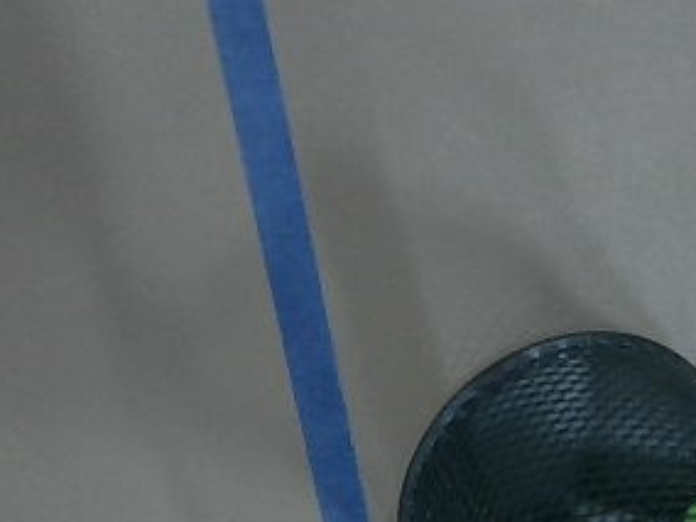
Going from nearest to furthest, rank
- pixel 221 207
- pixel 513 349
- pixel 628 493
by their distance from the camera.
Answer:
pixel 628 493
pixel 221 207
pixel 513 349

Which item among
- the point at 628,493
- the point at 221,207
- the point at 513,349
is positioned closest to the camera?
the point at 628,493

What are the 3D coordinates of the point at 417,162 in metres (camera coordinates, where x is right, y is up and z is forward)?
(0.014, 0.020, 0.231)

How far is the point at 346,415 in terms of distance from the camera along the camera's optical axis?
9.62 inches

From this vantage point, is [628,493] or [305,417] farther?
[305,417]

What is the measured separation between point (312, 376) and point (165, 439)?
0.032 metres

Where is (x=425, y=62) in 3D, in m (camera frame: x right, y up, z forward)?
(0.015, 0.039, 0.225)

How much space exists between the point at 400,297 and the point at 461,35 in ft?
0.182

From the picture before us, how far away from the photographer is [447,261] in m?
0.239

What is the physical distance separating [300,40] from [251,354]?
64 mm

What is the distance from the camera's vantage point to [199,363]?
0.234 metres

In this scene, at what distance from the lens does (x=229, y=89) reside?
220 mm

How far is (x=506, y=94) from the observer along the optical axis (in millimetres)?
230

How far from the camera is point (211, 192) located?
22.5cm

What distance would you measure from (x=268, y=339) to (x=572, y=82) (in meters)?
0.082

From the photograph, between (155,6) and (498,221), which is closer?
(155,6)

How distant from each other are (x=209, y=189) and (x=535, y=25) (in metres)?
0.072

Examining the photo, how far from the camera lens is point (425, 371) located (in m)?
0.245

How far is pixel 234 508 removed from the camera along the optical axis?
245mm

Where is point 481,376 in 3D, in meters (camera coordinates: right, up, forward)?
(0.029, -0.025, 0.245)

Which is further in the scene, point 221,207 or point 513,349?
point 513,349

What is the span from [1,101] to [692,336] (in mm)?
154

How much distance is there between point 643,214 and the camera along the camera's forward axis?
0.244 m
